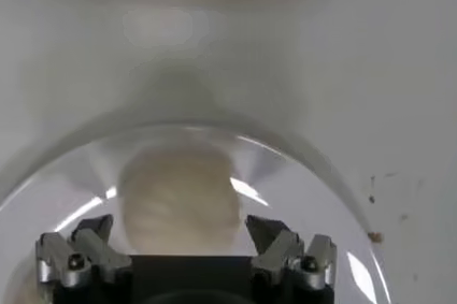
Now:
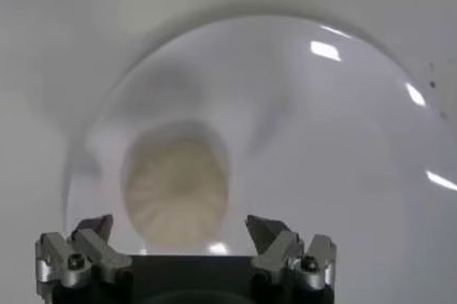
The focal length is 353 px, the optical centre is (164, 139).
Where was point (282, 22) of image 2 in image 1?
[197, 134]
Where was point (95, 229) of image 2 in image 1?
on the gripper
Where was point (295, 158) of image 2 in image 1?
hidden
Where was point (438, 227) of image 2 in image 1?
out of view
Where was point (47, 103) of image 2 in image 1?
out of view
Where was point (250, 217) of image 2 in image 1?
on the gripper
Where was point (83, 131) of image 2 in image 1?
out of view
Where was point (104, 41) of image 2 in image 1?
out of view
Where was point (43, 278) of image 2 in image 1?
on the gripper
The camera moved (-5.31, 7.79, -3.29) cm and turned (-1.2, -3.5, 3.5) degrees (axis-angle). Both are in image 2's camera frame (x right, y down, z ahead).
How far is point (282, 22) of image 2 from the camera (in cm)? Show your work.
Same point in image 1: (197, 134)
Lens distortion: small
Corrected for the turn = (197, 134) rotated by (1.2, 3.5, -3.5) degrees = (218, 124)
Parallax in y = 124 - 22 = 102 px
Pixels from centre = 124 - 139 = -15 px
Depth = (focal length * move down - pixels from centre * move ahead) / parallax = (353 * 7.79 - (-15) * (-3.29)) / 102 = (2749.87 - 49.35) / 102 = 2700.52 / 102 = 26.5 cm
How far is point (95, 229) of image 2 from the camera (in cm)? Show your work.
Same point in image 1: it moves with the camera, so can't triangulate
Depth: about 18.7 cm
